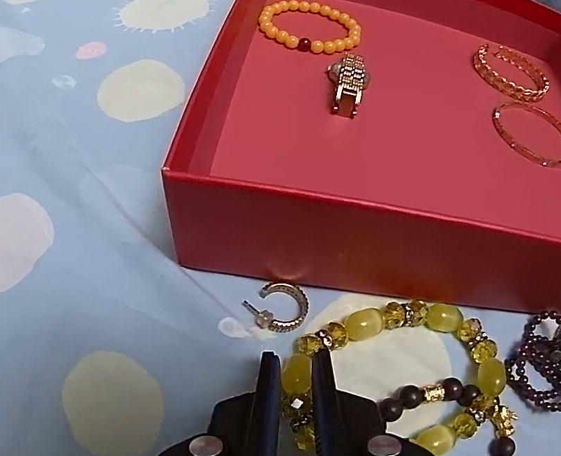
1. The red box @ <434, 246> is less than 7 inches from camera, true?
yes
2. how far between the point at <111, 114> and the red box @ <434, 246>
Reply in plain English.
Straight line: 6.0 inches.
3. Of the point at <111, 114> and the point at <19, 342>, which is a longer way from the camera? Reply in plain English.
The farther one is the point at <111, 114>.
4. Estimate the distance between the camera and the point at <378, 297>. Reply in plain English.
It's roughly 5.8 inches from the lens.
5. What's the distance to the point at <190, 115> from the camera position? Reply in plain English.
Close to 4.8 inches.
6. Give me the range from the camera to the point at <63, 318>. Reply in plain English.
That's 5.0 inches.
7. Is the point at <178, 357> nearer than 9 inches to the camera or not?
yes
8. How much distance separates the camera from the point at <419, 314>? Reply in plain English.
Roughly 5.6 inches.
